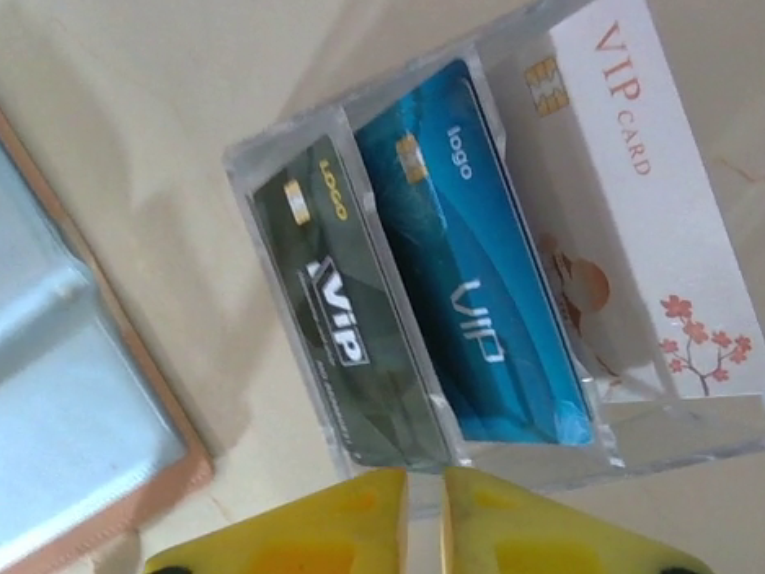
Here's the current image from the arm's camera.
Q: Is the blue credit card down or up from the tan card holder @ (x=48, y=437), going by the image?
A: up
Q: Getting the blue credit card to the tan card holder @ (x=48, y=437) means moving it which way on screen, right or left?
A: left
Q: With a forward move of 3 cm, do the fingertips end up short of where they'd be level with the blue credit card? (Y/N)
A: Y
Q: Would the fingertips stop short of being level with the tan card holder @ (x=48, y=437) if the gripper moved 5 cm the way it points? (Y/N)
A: Y
